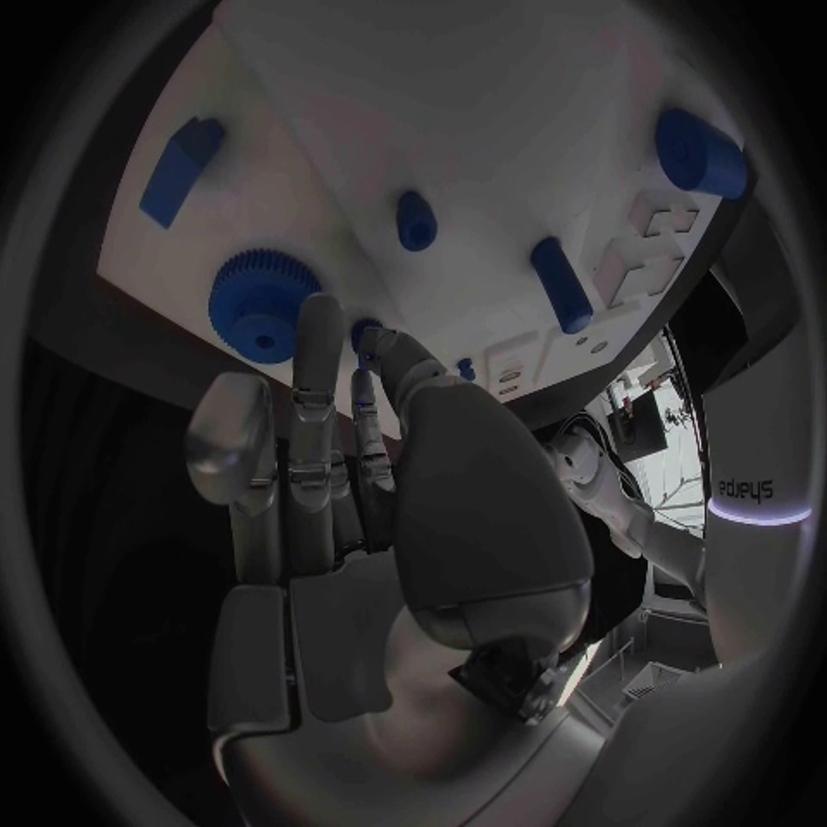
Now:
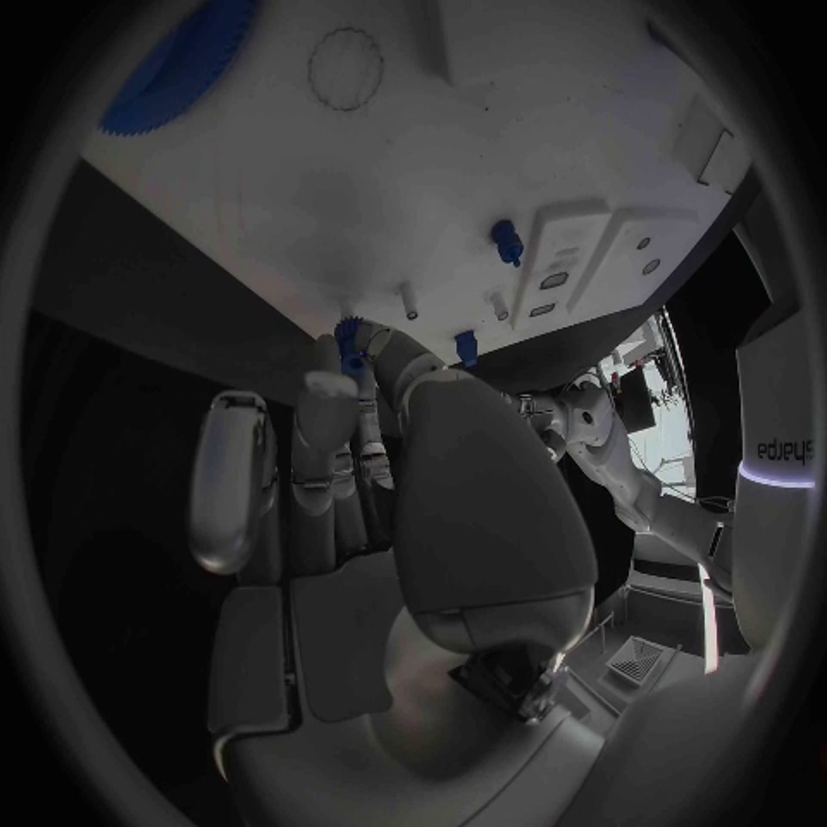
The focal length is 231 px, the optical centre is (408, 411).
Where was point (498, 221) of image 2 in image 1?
[460, 360]
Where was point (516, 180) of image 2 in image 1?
[465, 343]
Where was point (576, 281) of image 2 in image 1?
[532, 370]
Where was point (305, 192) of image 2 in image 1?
[349, 368]
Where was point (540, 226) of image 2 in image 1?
[487, 358]
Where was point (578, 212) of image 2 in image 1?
[515, 344]
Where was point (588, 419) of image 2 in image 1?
[569, 463]
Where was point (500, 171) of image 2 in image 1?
[454, 343]
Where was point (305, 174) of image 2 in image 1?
[349, 363]
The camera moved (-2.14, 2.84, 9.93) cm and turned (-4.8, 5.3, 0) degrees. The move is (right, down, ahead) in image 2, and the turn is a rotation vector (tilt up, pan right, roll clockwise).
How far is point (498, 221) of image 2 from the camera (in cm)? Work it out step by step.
Same point in image 1: (460, 360)
Lens distortion: too large to triangulate
Depth ≈ 10.5 cm
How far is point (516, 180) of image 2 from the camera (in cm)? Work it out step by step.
Same point in image 1: (465, 343)
Lens distortion: too large to triangulate
Depth ≈ 8.2 cm
